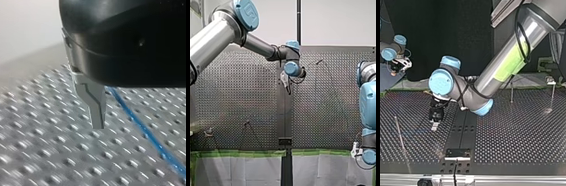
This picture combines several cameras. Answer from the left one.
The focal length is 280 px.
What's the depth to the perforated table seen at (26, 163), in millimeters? 196 millimeters from the camera.
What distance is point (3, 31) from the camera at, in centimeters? It's 159 centimeters away.
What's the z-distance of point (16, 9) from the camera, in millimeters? Around 1484 millimeters.
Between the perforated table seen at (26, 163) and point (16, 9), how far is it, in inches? Roughly 55 inches.
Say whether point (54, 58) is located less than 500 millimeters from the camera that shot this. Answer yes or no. Yes
